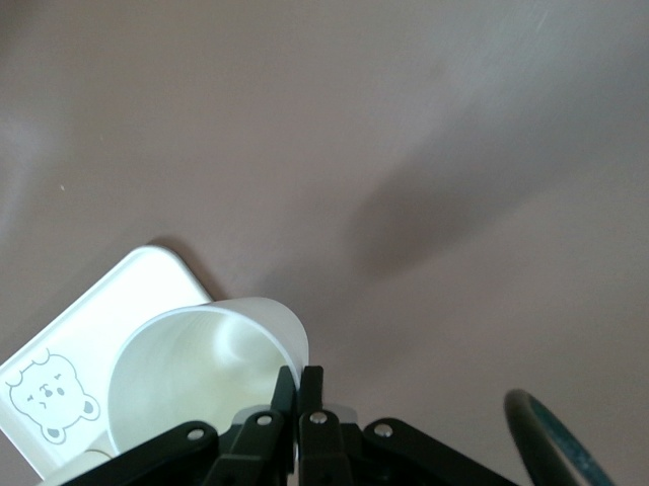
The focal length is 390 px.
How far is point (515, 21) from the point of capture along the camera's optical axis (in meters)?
0.250

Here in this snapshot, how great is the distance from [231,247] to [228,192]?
0.046 metres

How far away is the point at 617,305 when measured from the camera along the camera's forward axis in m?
0.275

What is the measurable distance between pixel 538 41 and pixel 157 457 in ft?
0.980

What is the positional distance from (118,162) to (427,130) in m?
0.255

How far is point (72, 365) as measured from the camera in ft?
1.288

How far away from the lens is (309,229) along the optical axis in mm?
310

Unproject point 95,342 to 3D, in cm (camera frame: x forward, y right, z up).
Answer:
(37.9, -22.5, -9.6)

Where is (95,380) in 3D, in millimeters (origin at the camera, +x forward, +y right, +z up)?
(391, -232, -136)

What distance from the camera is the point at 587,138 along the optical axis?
0.840 ft

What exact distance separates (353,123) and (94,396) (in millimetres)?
370

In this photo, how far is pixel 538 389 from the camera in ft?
0.984

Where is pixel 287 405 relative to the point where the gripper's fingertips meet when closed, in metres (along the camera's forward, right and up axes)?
(-0.035, -0.002, 0.007)

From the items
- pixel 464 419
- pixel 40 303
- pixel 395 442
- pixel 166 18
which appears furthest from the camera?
pixel 40 303

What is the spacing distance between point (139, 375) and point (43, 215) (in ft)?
0.955

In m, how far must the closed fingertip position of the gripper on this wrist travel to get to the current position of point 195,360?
0.062

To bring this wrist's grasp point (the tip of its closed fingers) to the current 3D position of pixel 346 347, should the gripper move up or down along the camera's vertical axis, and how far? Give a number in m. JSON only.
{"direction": "down", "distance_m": 0.026}

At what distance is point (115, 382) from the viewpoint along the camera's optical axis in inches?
5.59

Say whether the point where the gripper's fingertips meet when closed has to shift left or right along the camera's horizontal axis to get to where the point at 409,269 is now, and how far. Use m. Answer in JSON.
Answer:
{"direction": "right", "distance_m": 0.074}

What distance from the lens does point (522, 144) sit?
265mm

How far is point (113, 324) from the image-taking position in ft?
1.208

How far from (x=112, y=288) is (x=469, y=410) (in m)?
0.329

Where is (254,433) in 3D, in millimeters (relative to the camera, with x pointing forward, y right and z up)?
(111, -21, -54)

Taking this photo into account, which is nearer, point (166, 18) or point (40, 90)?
point (166, 18)

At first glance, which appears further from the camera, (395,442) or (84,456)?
(84,456)

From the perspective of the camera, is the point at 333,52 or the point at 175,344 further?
the point at 333,52

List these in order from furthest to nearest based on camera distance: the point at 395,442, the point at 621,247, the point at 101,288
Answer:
the point at 101,288 → the point at 621,247 → the point at 395,442
